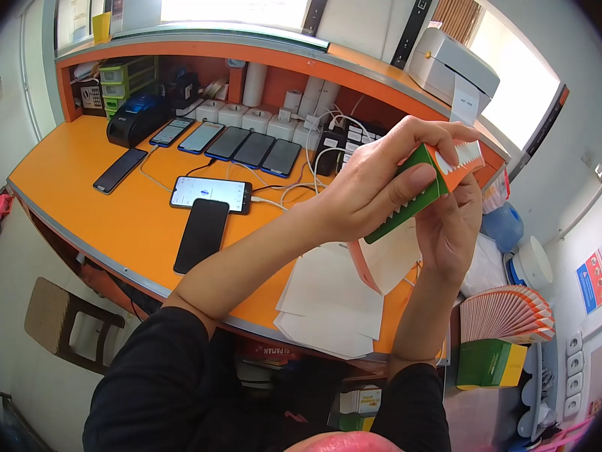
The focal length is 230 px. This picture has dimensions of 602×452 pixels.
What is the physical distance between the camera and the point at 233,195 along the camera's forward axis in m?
0.46

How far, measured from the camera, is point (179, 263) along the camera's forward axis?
0.35 m

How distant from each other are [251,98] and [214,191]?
42.4cm

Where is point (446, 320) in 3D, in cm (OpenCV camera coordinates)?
(19.3, 12.4, 24.1)

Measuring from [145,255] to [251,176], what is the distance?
0.973 feet

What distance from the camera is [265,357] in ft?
2.37

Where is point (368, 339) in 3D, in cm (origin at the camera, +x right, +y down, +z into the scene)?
(11.5, 19.1, 34.6)

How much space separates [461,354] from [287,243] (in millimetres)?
498

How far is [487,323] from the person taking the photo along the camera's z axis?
34.8 centimetres

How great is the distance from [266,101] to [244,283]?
0.67 m

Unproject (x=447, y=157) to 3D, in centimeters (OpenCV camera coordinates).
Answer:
(8.9, -4.2, 11.6)

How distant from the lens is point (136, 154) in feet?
1.56

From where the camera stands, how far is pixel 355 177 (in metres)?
0.15

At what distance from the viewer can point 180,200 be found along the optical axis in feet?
1.39

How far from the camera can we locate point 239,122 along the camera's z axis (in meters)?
0.63

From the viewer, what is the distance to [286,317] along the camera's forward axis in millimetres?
342
